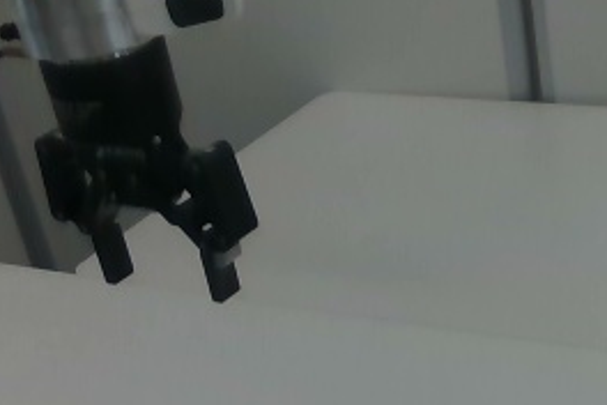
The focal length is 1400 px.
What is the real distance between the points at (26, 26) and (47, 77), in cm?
3.5
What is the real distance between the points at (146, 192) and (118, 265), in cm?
9.5
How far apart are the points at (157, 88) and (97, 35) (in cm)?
5.1
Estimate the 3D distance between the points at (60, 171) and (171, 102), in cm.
10.6
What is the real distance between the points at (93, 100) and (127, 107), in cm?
2.0
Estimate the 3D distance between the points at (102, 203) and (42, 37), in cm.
12.6
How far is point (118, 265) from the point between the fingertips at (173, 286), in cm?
4.5
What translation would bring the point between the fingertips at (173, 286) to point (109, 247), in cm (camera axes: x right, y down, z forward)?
-4.4, -2.6, 0.4
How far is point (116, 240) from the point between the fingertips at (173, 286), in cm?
5.2
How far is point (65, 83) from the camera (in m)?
0.81
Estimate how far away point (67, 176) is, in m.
0.91
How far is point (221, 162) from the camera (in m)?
0.84
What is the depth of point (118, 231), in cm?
93.2
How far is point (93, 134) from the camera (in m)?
0.83
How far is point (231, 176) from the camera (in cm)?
85.1
